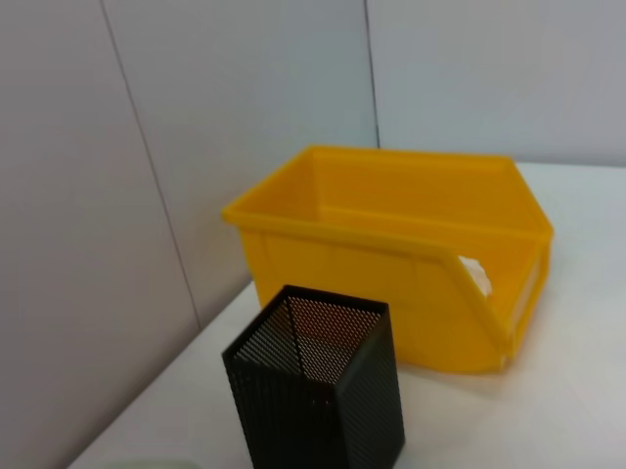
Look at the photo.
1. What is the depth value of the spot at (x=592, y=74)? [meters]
Around 0.675 meters.
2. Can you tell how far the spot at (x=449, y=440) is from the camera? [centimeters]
Around 39.0 centimeters.
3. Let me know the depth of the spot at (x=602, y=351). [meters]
Around 0.440 meters.
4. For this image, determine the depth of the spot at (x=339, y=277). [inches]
Around 17.4 inches.
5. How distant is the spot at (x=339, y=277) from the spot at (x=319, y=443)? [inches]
Around 5.7 inches.
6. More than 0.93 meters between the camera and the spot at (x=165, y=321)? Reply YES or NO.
NO.
